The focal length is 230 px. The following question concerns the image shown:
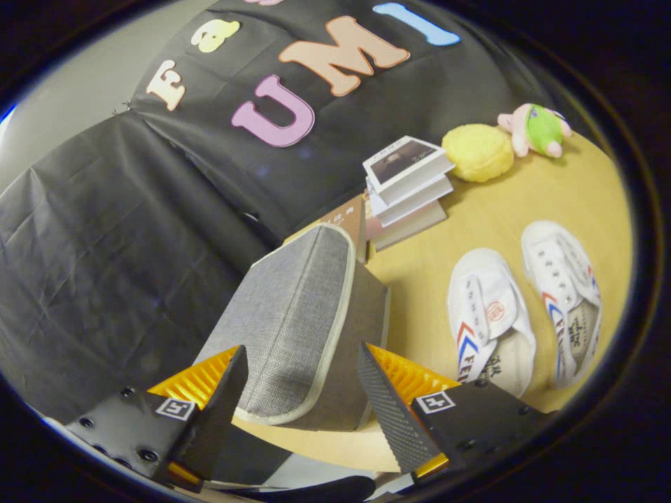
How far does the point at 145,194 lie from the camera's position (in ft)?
2.329

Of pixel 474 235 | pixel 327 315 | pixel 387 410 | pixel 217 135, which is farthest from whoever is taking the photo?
pixel 217 135

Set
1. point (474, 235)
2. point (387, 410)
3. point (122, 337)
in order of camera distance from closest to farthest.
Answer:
point (387, 410)
point (474, 235)
point (122, 337)

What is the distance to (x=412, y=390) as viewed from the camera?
84 mm

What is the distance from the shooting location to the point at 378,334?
0.307m

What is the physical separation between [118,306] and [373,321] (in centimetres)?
85.7

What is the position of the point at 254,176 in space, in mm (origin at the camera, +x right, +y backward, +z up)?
(-354, -943, 396)

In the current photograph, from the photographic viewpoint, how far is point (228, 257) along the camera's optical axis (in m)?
0.946

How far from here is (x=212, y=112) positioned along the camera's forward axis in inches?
28.43

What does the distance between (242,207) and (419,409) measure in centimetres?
112.8

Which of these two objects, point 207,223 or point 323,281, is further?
point 207,223

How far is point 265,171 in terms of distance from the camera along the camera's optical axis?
92.1cm

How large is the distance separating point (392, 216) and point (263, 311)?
0.336m

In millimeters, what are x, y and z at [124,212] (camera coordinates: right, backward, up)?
(-845, -627, 200)

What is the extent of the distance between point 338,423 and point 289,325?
0.153m

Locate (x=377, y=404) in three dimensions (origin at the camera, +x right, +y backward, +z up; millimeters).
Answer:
(26, -93, -90)

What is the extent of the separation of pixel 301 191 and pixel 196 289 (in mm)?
649

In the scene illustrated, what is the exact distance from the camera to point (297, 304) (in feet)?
0.687

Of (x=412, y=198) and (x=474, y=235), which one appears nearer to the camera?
(x=474, y=235)

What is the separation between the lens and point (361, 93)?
60.8cm

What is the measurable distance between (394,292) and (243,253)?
0.785 m

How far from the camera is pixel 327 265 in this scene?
257mm

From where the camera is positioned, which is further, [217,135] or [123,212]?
[217,135]
